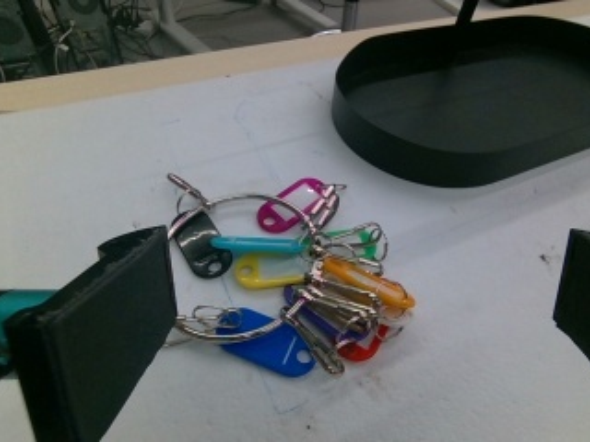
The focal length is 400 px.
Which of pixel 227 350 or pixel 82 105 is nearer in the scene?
pixel 227 350

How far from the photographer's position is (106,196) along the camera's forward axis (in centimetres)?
24.3

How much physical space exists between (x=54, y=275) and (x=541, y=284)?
253 millimetres

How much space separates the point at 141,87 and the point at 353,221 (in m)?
0.23

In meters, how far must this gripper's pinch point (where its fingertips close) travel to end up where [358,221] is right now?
0.12

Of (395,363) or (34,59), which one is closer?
(395,363)

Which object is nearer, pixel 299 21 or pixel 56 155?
pixel 56 155

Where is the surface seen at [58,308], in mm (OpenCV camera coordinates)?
(-33, 12, 58)

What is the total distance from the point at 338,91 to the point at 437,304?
0.504 feet

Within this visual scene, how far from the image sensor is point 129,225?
0.23m

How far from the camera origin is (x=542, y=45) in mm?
381

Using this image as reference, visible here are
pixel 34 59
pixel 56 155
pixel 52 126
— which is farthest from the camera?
pixel 34 59

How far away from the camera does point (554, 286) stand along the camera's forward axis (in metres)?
0.21

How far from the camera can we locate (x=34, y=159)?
0.861 ft

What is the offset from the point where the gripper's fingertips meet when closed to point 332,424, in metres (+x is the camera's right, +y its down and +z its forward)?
(-0.002, 0.076, 0.050)

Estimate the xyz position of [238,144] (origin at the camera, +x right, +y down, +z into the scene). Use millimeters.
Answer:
(-38, -52, 277)

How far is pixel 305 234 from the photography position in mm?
216

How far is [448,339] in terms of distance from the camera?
0.19m

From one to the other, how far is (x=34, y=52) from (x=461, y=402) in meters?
1.46

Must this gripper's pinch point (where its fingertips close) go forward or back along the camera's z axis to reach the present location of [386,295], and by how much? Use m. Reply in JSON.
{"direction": "forward", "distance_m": 0.066}

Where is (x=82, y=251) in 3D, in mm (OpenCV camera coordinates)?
(-110, 16, 217)

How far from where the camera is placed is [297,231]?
0.749 feet

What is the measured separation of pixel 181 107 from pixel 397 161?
0.540ft

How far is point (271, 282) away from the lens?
0.657ft

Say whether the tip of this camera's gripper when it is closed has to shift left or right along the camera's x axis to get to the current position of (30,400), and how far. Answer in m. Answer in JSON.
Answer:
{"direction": "left", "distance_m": 0.055}

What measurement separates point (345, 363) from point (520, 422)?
78mm

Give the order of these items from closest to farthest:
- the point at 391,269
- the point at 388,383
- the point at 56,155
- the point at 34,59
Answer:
the point at 388,383
the point at 391,269
the point at 56,155
the point at 34,59
